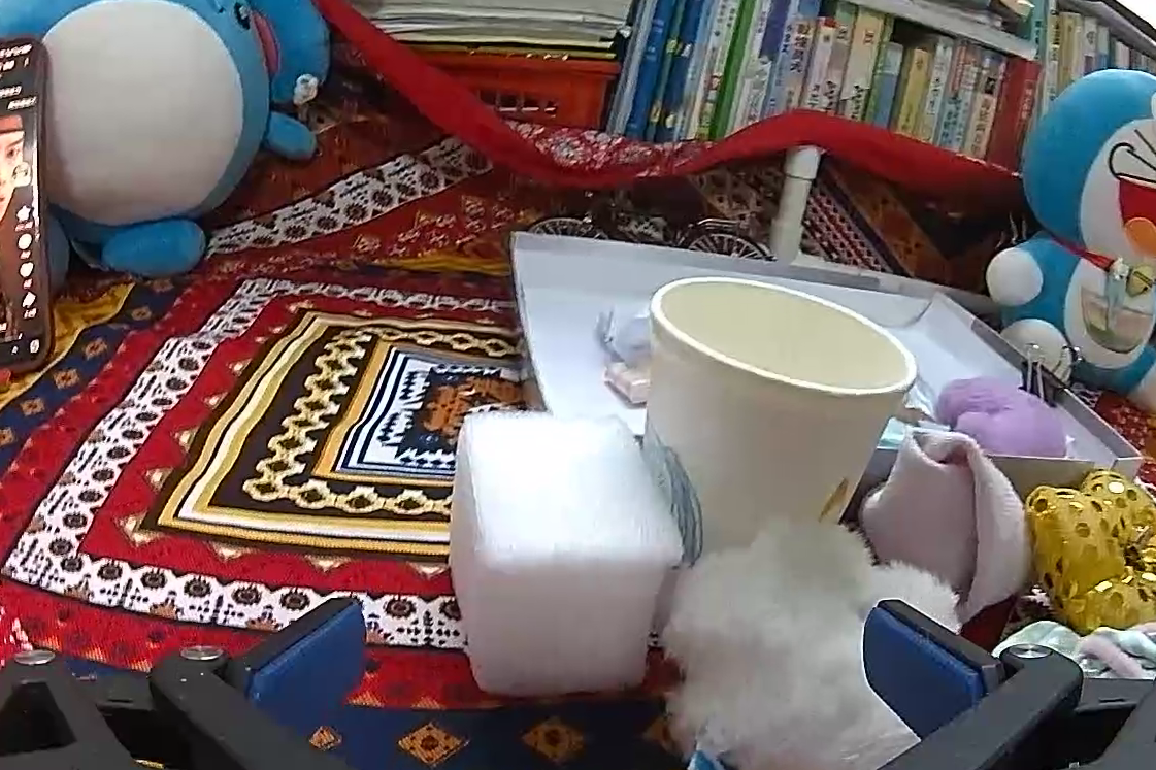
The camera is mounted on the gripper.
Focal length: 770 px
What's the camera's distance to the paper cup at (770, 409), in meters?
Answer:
roughly 0.182 m
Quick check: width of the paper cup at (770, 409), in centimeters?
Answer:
roughly 6.4 cm
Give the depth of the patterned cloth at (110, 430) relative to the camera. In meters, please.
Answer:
roughly 0.255 m
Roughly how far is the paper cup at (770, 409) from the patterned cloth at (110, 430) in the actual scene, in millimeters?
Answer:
roughly 247 mm
